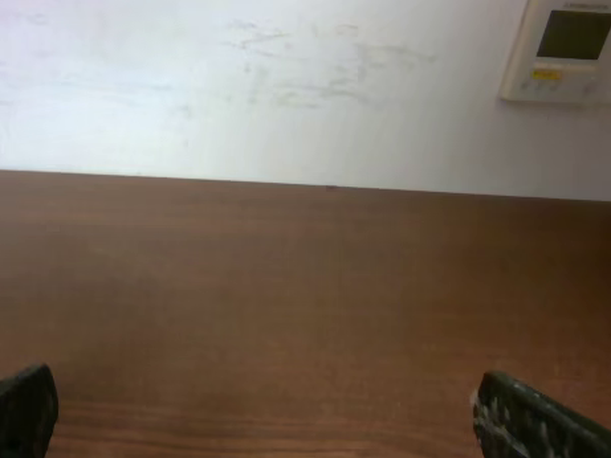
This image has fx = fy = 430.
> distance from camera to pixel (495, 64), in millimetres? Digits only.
575
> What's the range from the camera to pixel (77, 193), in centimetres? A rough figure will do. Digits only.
54
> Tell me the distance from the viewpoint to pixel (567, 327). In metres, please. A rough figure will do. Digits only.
0.41
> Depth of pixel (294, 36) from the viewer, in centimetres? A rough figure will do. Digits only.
54
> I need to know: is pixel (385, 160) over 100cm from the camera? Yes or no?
No
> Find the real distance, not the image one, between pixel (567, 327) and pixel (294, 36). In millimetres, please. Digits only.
433
